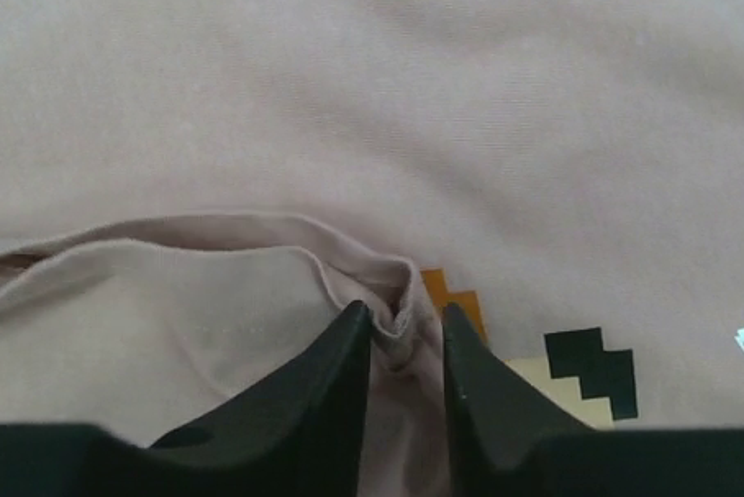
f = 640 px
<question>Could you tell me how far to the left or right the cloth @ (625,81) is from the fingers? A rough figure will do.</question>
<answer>Best guess: 6 cm right.</answer>
